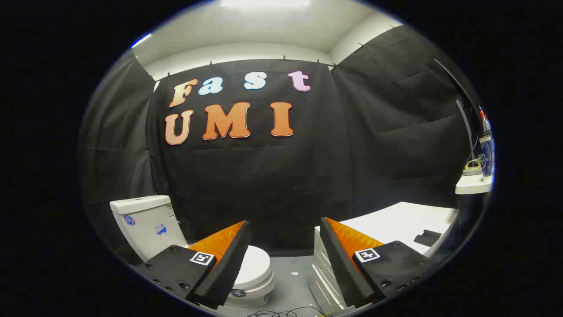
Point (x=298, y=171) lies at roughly 1158 mm from the camera.
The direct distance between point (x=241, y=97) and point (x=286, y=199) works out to 1107 mm.
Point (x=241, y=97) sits 1132 mm from the camera.
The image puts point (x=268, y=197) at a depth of 1119 mm.
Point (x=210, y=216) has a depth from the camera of 1063 mm.
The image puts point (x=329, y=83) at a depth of 1234 mm.
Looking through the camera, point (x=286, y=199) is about 1136 mm away.
